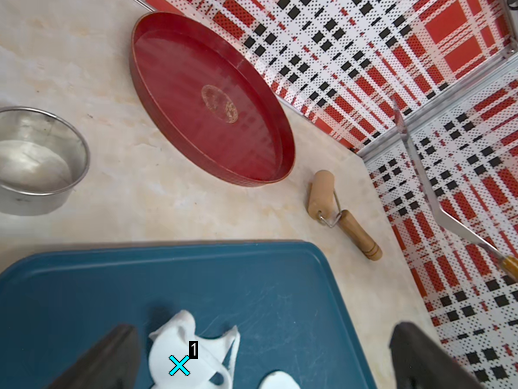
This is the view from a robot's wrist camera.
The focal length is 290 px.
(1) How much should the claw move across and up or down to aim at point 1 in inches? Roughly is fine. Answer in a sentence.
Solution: The gripper is lined up with point 1 once it moves 2 inches to the left and 5 inches down.
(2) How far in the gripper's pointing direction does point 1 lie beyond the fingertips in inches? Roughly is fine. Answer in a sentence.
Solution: Only counting the approach direction, point 1 is forward of the fingertip plane by 3 inches.
